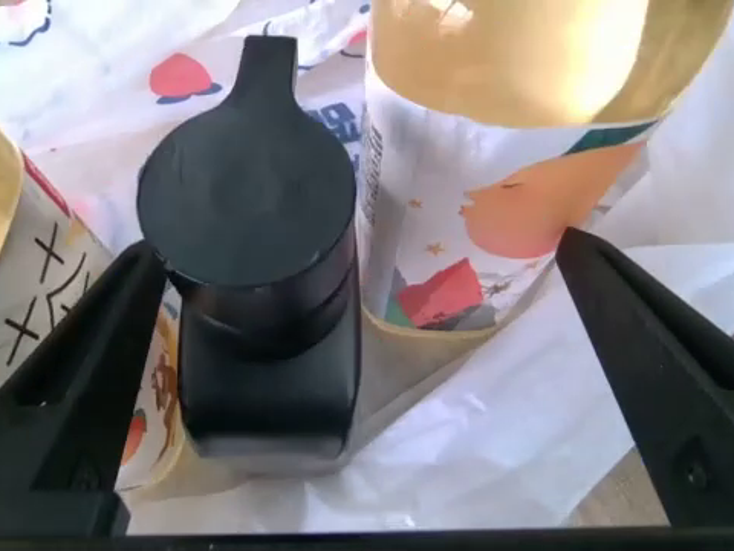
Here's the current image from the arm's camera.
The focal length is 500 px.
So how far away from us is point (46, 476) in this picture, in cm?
Looks like 6.3 cm.
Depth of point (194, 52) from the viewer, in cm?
It's about 23.2 cm away.
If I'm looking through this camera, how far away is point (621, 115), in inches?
The depth is 4.0 in.
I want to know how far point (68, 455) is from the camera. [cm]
Point (68, 455) sits about 6.9 cm away.
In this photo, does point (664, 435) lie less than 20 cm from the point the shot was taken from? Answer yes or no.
yes
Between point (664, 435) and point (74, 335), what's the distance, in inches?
Best guess: 4.0 in.
